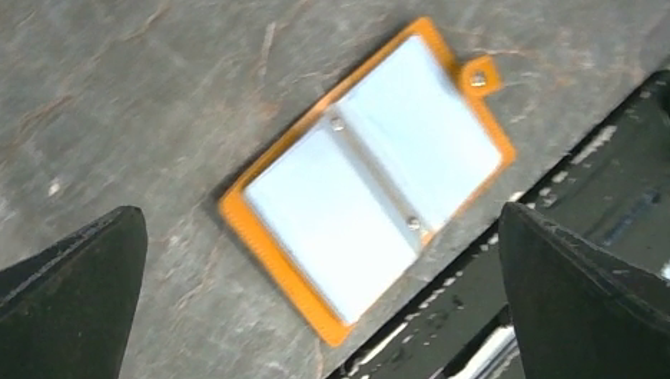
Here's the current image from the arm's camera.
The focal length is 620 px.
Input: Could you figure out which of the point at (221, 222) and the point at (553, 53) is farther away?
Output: the point at (553, 53)
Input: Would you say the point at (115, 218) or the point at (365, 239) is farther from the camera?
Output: the point at (365, 239)
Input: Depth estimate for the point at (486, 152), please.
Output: 360 millimetres
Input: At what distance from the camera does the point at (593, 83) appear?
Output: 417 millimetres
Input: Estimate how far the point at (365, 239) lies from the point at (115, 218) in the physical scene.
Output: 207 millimetres
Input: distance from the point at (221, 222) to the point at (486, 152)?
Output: 158 millimetres
